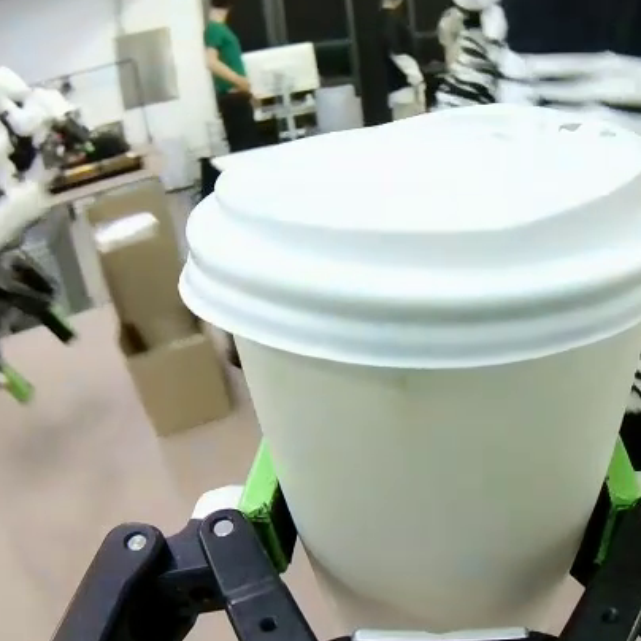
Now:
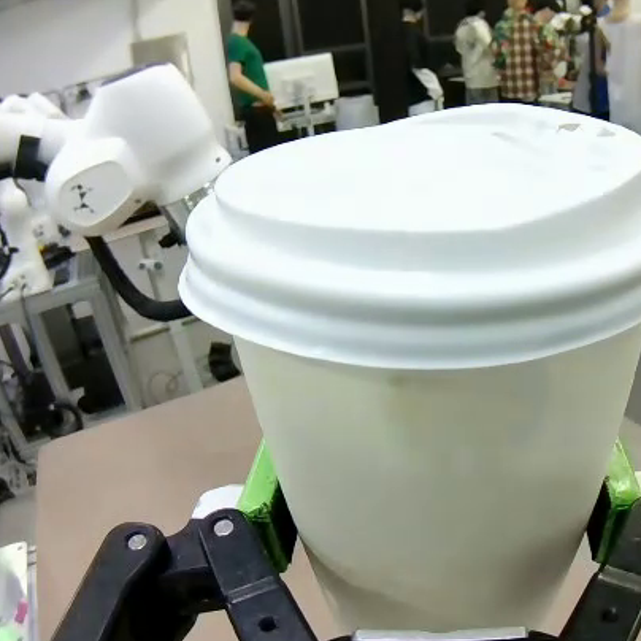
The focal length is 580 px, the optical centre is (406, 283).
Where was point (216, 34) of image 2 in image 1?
[199, 28]
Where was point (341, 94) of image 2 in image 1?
[323, 85]
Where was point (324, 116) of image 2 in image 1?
[305, 107]
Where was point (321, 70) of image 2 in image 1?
[301, 60]
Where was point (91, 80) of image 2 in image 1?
[73, 73]
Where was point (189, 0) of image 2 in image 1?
out of view
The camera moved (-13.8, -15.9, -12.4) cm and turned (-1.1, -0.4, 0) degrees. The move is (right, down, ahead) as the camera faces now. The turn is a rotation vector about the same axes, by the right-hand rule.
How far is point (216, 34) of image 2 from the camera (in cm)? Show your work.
Match in image 1: (199, 28)
Lens distortion: too large to triangulate
Depth ≈ 567.0 cm
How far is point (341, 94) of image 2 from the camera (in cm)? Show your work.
Match in image 1: (323, 85)
Lens distortion: too large to triangulate
Depth ≈ 643.5 cm
